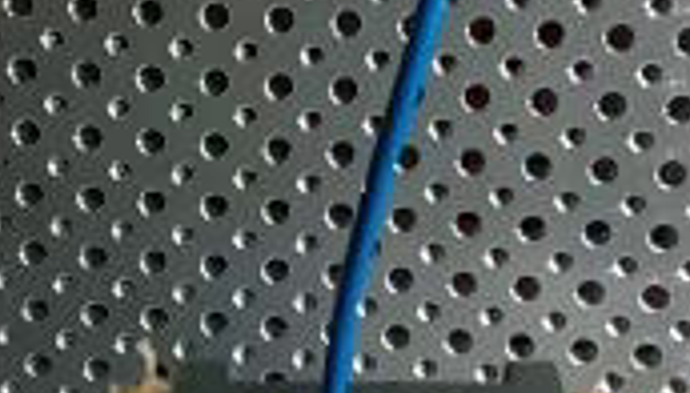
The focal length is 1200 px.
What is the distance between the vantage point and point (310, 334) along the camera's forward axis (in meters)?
0.393

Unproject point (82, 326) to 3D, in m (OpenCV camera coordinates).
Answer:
(-0.087, 0.043, 0.400)

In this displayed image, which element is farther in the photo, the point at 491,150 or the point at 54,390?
the point at 54,390

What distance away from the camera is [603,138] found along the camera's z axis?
0.364 m

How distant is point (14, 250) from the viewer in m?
0.394

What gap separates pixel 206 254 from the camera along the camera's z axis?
1.271ft

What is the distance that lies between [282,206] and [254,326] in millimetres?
41

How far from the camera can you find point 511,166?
0.370 metres

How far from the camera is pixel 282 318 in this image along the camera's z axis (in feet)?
1.286

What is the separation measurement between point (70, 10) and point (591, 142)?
0.533 ft

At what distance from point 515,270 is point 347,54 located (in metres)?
0.086

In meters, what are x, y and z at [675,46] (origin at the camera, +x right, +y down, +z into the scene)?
(0.096, -0.044, 0.354)

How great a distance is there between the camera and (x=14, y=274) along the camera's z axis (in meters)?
0.397

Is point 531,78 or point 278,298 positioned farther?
point 278,298

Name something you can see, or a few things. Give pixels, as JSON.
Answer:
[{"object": "blue cable", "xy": [399, 106]}]

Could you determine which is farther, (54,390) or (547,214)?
(54,390)

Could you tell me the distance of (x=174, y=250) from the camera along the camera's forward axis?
1.275ft

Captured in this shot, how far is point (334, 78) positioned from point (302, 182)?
3.5 cm
